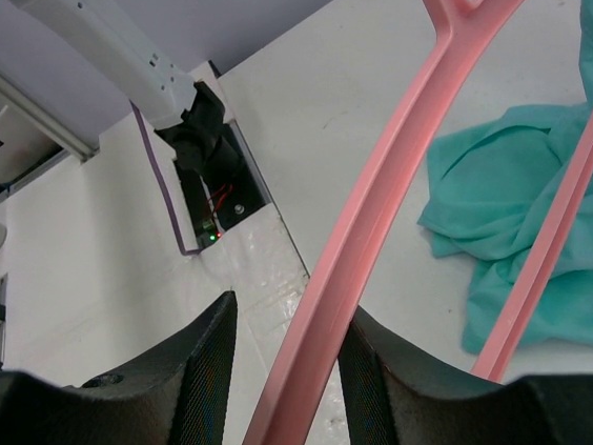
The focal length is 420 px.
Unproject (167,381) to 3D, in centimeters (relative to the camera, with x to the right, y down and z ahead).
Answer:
(-2.2, 2.8, 7.0)

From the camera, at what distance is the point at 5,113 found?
0.87 m

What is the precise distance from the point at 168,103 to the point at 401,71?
1.100ft

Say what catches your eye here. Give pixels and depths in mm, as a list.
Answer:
- t-shirt [503,180]: 426 mm

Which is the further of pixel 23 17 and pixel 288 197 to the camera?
pixel 23 17

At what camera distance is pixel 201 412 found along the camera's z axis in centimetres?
8.1

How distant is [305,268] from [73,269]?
1.389 ft

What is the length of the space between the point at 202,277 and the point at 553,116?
1.483 feet

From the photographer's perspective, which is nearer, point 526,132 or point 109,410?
point 109,410

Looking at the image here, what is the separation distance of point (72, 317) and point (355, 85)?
56.4 centimetres

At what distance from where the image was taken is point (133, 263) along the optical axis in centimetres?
63.2

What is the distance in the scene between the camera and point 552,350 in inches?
14.56

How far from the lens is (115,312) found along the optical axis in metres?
0.60

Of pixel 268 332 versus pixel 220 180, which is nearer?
pixel 268 332

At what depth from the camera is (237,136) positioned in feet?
2.23

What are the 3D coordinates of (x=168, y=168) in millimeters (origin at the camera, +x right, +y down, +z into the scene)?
(-219, -92, 709)

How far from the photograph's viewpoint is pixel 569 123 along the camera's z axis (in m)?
0.41

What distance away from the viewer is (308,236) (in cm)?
53.4
